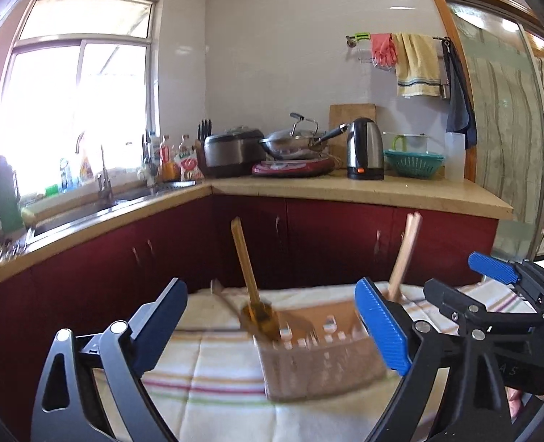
What is the depth value of the kettle at [364, 148]?
=> roughly 71 cm
Is the beige counter at [363, 190] more than 40 cm from where the picture was taken?
=> yes
Checking: how far is the rice cooker at [232, 151] from my camera right now?
=> roughly 100 cm
Find which of the brown slotted utensil holder at [323, 360] and the green colander at [413, 162] lies farther from the camera.
=> the green colander
How much distance separates the camera from the amber spoon at [259, 318]?
=> roughly 19 cm
Along the viewing direction, how far away is the wok at [297, 137]?
=> roughly 87 cm
distance camera point [277, 383]
=> roughly 22 cm
